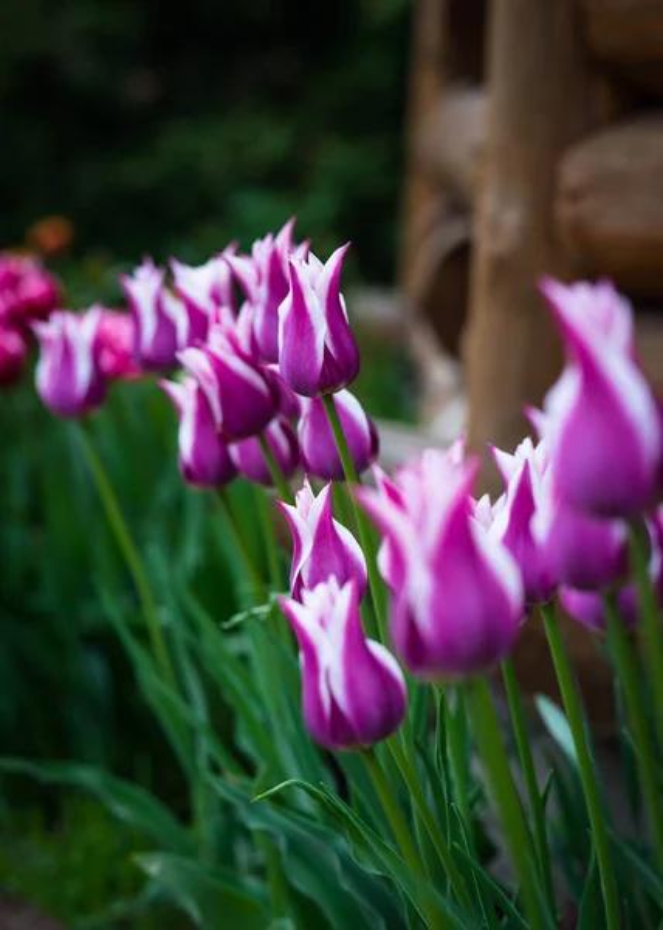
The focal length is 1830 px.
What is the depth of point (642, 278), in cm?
139.0
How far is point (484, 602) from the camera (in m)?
0.654
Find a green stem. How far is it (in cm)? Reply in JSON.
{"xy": [129, 557], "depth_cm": 109.8}
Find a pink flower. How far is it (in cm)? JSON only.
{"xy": [344, 670], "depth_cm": 71.2}
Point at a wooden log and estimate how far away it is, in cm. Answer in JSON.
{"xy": [454, 140], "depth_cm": 246.7}
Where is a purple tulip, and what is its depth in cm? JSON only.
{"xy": [446, 572], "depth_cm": 65.2}
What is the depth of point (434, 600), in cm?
65.2
